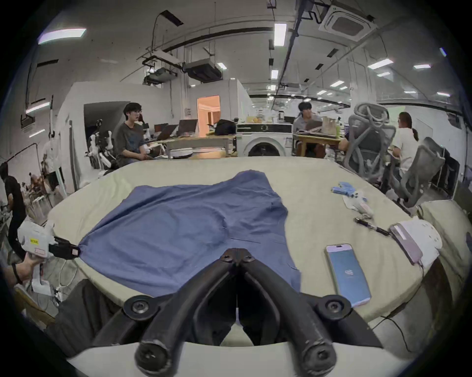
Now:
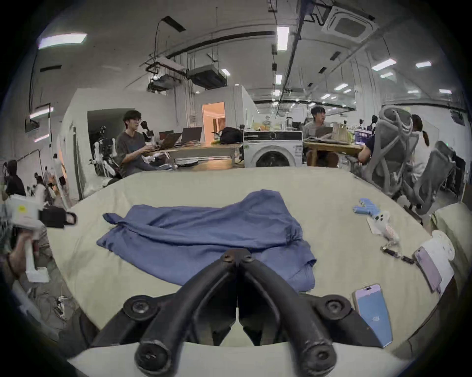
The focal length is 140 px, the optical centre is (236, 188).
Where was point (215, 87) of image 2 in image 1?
[210, 80]
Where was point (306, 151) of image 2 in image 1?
[296, 143]
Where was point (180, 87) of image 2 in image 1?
[175, 80]
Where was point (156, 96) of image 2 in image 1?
[152, 89]
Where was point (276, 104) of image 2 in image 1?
[272, 98]
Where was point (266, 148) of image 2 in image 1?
[257, 139]
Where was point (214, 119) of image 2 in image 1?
[209, 112]
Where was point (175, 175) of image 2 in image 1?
[172, 162]
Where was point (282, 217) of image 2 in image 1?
[266, 191]
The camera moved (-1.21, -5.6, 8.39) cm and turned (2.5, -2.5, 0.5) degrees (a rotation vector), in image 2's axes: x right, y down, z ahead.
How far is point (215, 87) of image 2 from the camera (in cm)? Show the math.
In image 1: (210, 80)
Lens distortion: too large to triangulate
Estimated depth ≈ 524.1 cm
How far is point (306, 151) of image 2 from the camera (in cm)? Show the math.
In image 1: (296, 143)
Lens distortion: too large to triangulate
Estimated depth ≈ 128.5 cm
